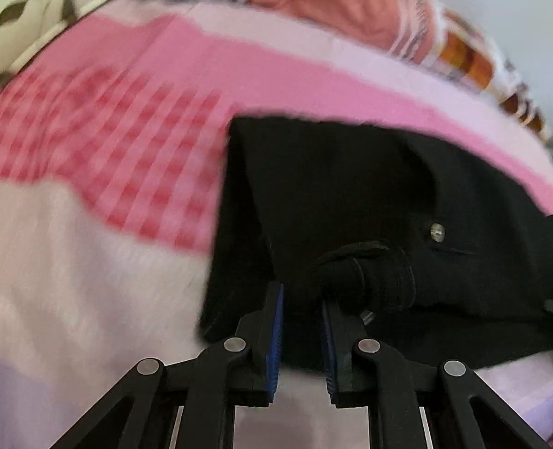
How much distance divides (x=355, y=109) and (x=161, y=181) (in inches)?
8.89

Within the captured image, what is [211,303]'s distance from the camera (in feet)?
0.500

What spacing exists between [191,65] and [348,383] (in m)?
0.315

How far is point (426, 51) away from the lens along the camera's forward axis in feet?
1.338

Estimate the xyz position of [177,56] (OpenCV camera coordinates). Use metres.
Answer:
(-0.115, -0.186, 0.263)

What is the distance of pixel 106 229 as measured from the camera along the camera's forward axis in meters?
0.167

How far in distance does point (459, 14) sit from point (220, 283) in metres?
0.682

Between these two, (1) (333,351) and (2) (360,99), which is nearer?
(1) (333,351)

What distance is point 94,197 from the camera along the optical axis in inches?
6.80

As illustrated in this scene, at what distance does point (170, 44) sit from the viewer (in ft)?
0.876

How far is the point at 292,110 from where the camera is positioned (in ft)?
0.877

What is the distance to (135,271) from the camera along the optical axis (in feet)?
0.529

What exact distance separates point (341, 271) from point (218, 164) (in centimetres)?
13.7

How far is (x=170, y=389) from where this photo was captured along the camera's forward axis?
0.221ft

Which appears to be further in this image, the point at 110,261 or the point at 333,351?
the point at 110,261

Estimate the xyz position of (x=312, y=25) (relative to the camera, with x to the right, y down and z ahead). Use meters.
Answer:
(0.053, -0.336, 0.389)

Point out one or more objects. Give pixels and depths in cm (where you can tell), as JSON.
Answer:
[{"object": "pink blanket", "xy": [124, 145], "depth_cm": 20.2}, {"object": "silver button", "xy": [437, 233]}]

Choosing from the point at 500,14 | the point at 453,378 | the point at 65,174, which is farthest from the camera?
the point at 500,14
